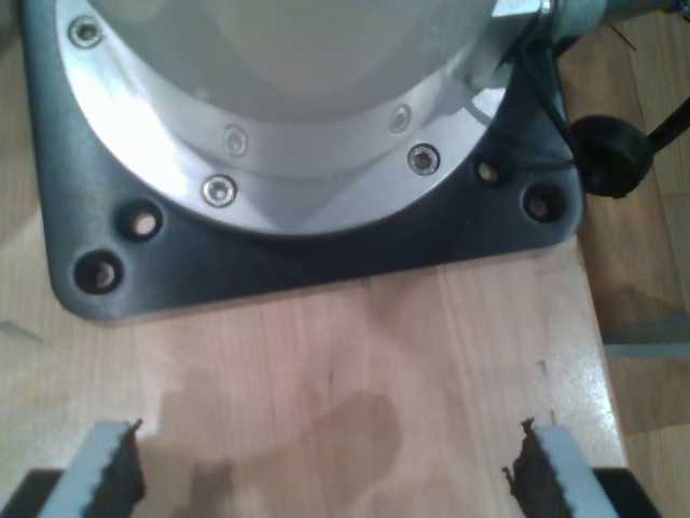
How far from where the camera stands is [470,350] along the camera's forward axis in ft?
0.610

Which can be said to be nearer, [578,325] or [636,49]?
[578,325]

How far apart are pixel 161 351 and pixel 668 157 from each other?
3.431ft

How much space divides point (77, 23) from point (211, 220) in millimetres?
63

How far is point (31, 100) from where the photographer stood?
17.7cm

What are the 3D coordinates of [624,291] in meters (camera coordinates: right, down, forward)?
(0.423, 0.043, 1.006)

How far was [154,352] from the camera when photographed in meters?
0.178

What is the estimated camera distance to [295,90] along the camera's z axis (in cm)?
9.1

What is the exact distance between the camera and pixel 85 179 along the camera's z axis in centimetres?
17.5

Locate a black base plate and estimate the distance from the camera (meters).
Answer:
(322, 260), 0.168 meters

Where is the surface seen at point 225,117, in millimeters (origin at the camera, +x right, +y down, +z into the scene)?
(-19, -23, 106)

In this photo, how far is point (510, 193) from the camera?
187mm

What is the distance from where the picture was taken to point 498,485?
0.182 metres

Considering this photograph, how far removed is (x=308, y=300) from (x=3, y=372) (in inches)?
3.24

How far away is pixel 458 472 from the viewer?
181mm

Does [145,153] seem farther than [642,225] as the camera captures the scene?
No

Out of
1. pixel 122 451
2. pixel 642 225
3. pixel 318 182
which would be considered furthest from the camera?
pixel 642 225

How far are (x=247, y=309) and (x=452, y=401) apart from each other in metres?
0.063
